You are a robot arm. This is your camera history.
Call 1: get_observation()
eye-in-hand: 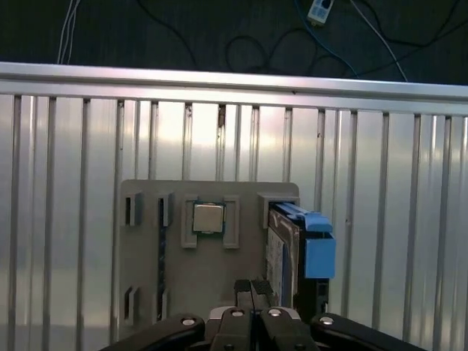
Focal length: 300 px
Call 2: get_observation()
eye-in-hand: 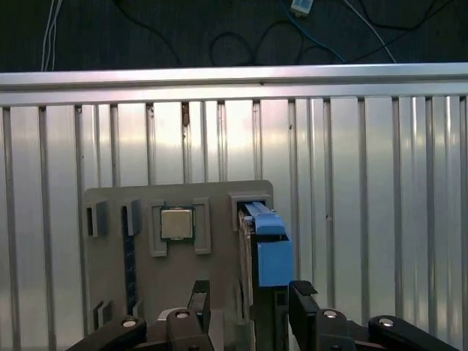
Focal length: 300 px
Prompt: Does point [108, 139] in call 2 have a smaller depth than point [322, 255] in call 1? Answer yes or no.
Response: No.

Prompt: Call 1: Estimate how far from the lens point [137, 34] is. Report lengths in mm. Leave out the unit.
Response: 1177

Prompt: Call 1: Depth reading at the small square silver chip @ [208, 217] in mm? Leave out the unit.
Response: 333

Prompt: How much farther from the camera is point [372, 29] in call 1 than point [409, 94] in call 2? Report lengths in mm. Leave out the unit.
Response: 881

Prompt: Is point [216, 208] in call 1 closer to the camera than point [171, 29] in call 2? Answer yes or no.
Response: Yes.

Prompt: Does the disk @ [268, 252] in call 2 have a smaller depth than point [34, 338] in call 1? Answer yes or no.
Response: Yes.

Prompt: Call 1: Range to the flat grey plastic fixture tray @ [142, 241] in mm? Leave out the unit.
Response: 342

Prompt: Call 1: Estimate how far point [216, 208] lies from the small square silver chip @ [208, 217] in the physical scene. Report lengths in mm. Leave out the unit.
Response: 14

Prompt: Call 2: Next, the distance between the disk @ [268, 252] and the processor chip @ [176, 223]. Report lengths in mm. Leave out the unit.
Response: 159

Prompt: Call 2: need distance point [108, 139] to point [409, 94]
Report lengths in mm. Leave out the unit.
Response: 346

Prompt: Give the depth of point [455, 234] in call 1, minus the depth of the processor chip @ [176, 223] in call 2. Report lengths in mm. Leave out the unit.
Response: 58

